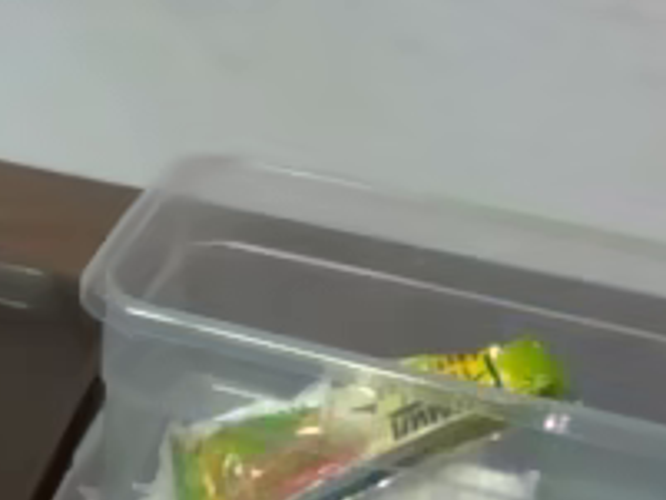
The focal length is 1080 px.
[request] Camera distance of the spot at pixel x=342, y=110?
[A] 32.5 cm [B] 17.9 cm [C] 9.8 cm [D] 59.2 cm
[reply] [D] 59.2 cm
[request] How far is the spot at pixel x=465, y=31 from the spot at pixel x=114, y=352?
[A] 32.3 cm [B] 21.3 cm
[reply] [A] 32.3 cm
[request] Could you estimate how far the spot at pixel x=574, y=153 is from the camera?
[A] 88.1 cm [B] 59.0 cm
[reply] [B] 59.0 cm
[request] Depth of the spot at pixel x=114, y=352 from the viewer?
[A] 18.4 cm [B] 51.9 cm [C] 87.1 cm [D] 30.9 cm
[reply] [D] 30.9 cm
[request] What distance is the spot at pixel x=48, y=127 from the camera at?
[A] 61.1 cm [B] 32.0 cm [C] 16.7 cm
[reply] [A] 61.1 cm
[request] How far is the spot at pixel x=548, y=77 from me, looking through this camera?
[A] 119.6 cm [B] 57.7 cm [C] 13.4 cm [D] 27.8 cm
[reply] [B] 57.7 cm
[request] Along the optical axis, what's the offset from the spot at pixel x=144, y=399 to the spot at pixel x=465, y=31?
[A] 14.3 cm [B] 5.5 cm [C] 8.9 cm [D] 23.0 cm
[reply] [D] 23.0 cm
